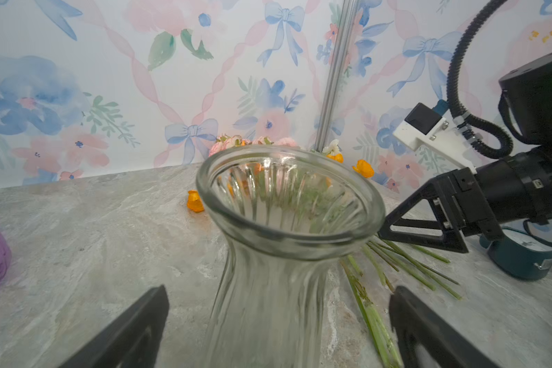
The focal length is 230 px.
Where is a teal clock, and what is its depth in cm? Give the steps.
Location: (519, 254)
Edges: (506, 272), (524, 233)
Size in the image = √((524 − 506)² + (272 − 233)²) = 43 px
Actual size ≈ 8.1 cm
Distance = focal length × actual size / size in the image = 230 × 8.1 / 43 = 43.3 cm
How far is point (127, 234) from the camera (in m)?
0.370
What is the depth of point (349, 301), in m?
0.319
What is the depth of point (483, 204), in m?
0.210
